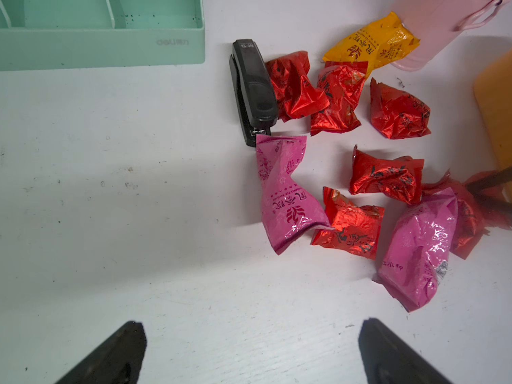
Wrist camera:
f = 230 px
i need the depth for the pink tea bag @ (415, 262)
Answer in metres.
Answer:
0.208 m
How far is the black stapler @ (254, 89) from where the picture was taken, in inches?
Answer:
8.8 in
